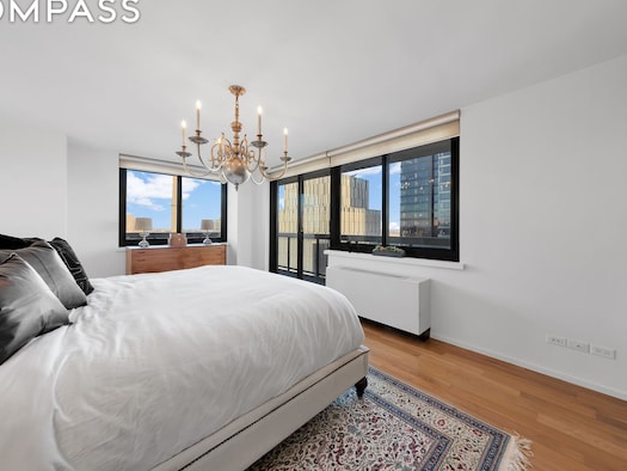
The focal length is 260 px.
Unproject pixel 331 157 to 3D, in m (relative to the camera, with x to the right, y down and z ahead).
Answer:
(0.26, -1.18, 3.89)

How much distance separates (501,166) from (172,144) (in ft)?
12.8

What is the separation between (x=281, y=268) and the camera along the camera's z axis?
203 inches

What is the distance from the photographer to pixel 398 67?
6.29 feet

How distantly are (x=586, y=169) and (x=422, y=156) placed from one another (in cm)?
138

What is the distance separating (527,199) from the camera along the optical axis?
2273mm

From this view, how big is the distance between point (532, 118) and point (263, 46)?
2.25m

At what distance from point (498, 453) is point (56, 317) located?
7.54 ft

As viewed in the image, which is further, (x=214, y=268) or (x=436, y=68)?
(x=214, y=268)

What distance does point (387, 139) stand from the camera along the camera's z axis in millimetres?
3173

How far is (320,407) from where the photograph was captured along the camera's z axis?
1.56m

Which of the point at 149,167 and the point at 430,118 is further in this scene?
the point at 149,167

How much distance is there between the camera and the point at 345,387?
1.71m

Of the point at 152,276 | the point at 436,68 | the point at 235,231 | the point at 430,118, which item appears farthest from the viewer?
the point at 235,231

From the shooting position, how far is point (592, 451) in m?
1.50

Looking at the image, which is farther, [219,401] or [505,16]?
[505,16]

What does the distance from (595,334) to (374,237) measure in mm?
2159

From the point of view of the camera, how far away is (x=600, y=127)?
1.94 m

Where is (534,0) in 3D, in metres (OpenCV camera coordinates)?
(1.16, -1.24, 1.38)

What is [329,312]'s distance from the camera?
1.70m

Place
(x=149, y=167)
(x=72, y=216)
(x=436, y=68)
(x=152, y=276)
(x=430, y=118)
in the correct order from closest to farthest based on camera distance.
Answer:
1. (x=436, y=68)
2. (x=152, y=276)
3. (x=430, y=118)
4. (x=72, y=216)
5. (x=149, y=167)

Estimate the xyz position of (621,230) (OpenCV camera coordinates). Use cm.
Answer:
(217, -4, 190)

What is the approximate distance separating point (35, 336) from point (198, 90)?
1.99 metres
